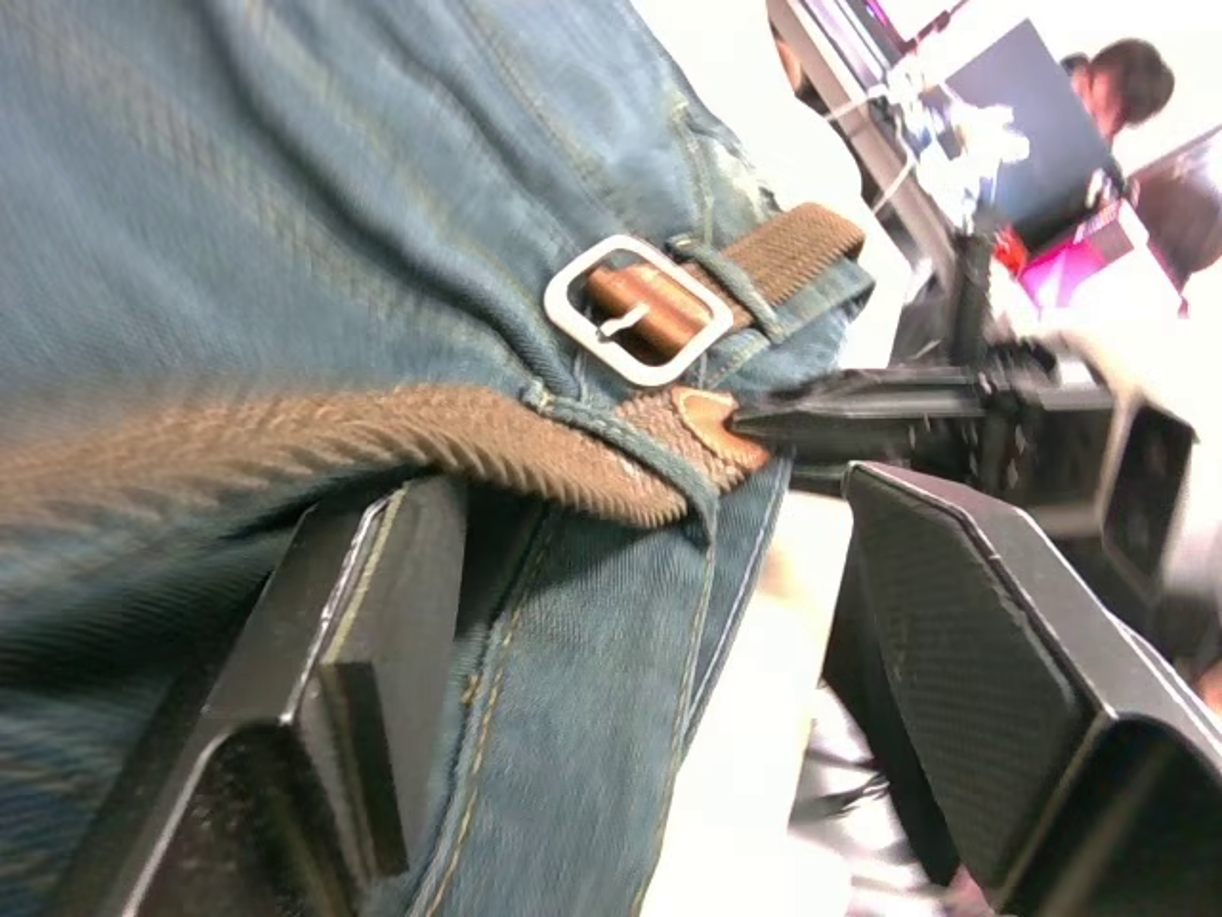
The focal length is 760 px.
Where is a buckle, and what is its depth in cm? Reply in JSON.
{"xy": [592, 335], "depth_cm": 17.3}
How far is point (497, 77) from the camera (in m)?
0.224
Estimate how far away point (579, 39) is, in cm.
29.1
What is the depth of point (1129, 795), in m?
0.057
